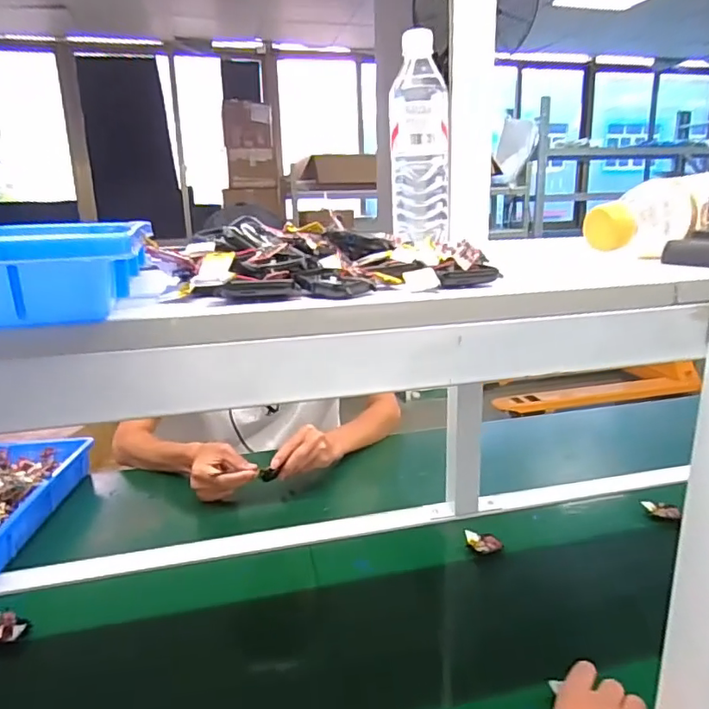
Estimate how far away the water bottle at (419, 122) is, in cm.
59.1
